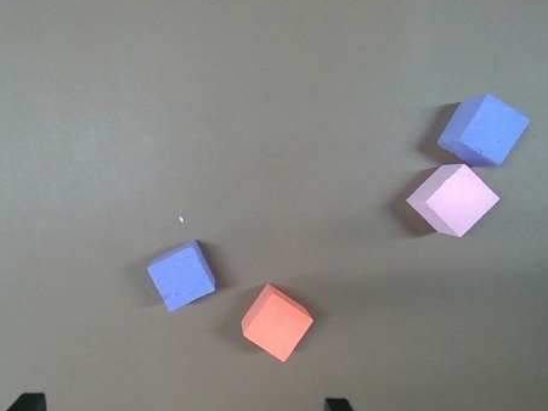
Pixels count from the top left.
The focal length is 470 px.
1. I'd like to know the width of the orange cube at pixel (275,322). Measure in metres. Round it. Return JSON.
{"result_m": 0.07}
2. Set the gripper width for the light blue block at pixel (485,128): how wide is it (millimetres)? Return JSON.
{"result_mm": 76}
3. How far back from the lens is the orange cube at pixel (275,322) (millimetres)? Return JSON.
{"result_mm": 563}
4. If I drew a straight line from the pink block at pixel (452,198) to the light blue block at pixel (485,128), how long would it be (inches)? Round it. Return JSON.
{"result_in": 3}
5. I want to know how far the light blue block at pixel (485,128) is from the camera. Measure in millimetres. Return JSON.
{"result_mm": 530}
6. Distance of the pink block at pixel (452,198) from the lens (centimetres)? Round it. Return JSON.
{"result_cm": 54}
